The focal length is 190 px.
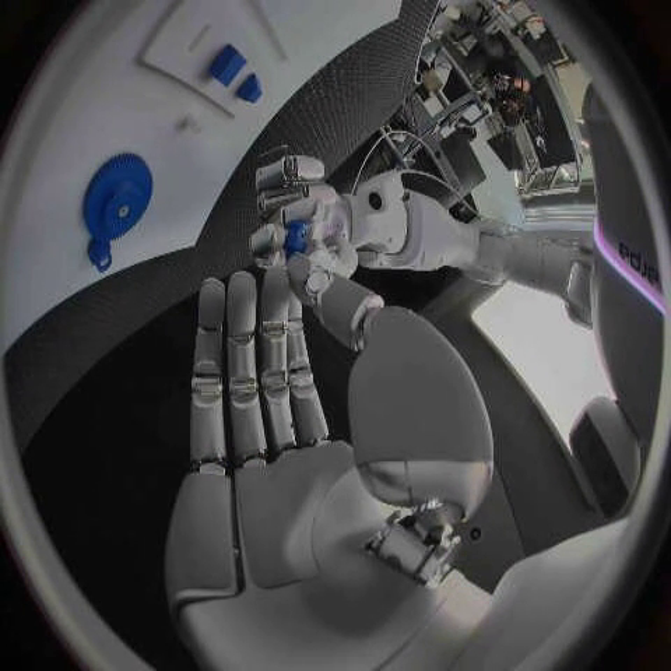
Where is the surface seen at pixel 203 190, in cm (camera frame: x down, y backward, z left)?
(-13.9, -17.1, 15.1)

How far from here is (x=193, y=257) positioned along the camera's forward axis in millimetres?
266

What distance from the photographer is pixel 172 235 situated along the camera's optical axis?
0.176 metres

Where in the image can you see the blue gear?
(116,196)

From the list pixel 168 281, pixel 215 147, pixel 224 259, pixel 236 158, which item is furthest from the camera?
pixel 224 259

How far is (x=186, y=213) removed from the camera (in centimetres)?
17.3

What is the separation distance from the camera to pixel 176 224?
0.558 feet

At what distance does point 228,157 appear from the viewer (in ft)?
0.534

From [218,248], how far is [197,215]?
139 mm

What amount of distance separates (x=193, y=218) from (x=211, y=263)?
173 millimetres

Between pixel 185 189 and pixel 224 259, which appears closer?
pixel 185 189

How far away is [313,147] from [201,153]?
0.839 feet

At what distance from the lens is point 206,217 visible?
0.709ft

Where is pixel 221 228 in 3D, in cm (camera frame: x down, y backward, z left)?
(-15.1, -28.0, 18.9)

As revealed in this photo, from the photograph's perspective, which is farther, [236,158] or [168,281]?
[168,281]

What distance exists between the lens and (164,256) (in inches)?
7.42

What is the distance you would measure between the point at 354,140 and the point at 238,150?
1.259 feet

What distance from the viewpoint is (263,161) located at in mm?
231
